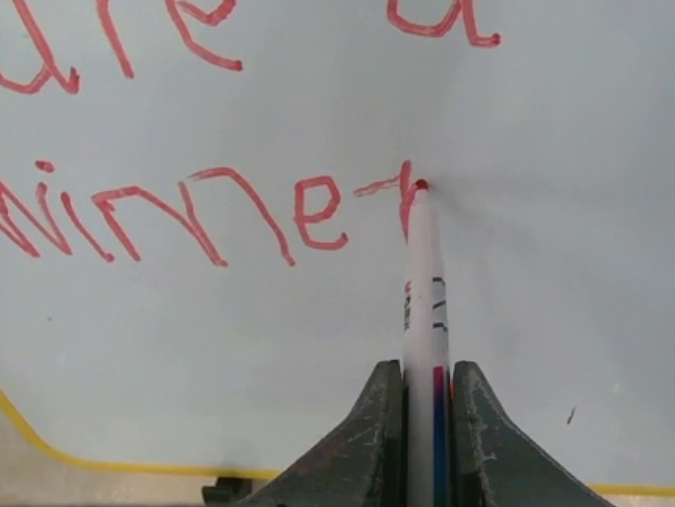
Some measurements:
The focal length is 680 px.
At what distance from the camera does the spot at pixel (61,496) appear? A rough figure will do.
Roughly 37 centimeters.
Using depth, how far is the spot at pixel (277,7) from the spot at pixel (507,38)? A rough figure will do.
Roughly 6 centimeters.
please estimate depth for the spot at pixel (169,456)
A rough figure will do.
Roughly 32 centimeters.
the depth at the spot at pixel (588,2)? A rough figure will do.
Roughly 15 centimeters.
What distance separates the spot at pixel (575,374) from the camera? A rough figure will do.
Roughly 23 centimeters.
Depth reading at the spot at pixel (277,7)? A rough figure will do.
Roughly 17 centimeters.
